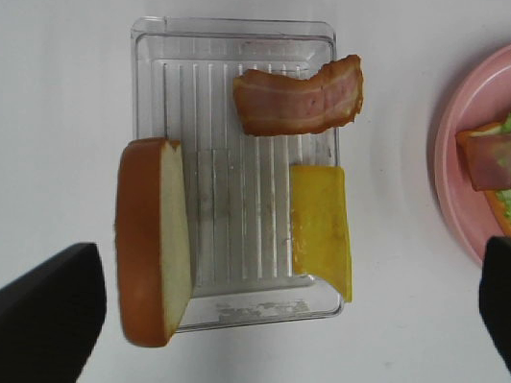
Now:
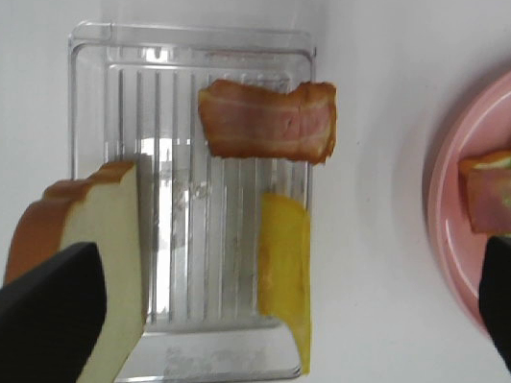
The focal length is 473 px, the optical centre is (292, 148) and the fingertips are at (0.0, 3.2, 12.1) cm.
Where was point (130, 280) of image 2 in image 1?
[183, 239]
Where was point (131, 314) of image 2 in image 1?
[185, 269]
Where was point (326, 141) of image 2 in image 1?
[354, 102]
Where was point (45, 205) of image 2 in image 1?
[141, 147]
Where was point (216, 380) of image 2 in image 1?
[266, 321]
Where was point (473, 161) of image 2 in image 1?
[468, 131]
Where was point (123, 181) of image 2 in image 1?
[177, 151]
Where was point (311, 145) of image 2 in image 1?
[338, 111]
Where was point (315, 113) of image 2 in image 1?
[340, 84]
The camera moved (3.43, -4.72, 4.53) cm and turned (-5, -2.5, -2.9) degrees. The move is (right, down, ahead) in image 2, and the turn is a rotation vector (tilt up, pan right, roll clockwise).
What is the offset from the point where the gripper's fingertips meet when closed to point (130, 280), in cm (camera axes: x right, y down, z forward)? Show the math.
Same point in image 1: (183, 239)
Lens distortion: small
With the camera's turn undone = (183, 239) rotated by (5, 2.5, 2.9) degrees = (202, 191)
Parallax in y = 191 − 280 = -89 px
Pixels from centre = 191 − 148 = 43 px
Depth = (focal length × move down − pixels from centre × move ahead) ÷ parallax = (473 × (-4.72) − 43 × 4.53) ÷ (-89) = (-2232.56 − 194.79) ÷ (-89) = -2427.35 ÷ (-89) = 27.3 cm
Right of the camera = (x − centre x) × depth ÷ focal length = (130 − 292) × 27.3 ÷ 473 = -9.4 cm
Down from the camera = (y − centre y) × depth ÷ focal length = (280 − 148) × 27.3 ÷ 473 = 7.6 cm
Offset = (right, down, depth) − fingertips = (-9.4, 7.6, 27.3) − (0.0, 3.2, 12.1) = (-9.4, 4.4, 15.2) cm
Would the fingertips close on that exact spot? no
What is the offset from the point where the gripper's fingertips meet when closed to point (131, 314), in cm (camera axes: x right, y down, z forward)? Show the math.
Same point in image 1: (185, 269)
Lens distortion: small
With the camera's turn undone = (185, 269) rotated by (5, 2.5, 2.9) degrees = (203, 220)
Parallax in y = 220 − 314 = -94 px
Pixels from centre = 220 − 148 = 72 px
Depth = (focal length × move down − pixels from centre × move ahead) ÷ parallax = (473 × (-4.72) − 72 × 4.53) ÷ (-94) = (-2232.56 − 326.16) ÷ (-94) = -2558.72 ÷ (-94) = 27.2 cm
Right of the camera ≈ -9.2 cm
Down from the camera ≈ 9.4 cm
Offset = (right, down, depth) − fingertips = (-9.2, 9.4, 27.2) − (0.0, 3.2, 12.1) = (-9.2, 6.2, 15.1) cm
Would the fingertips close on that exact spot? no
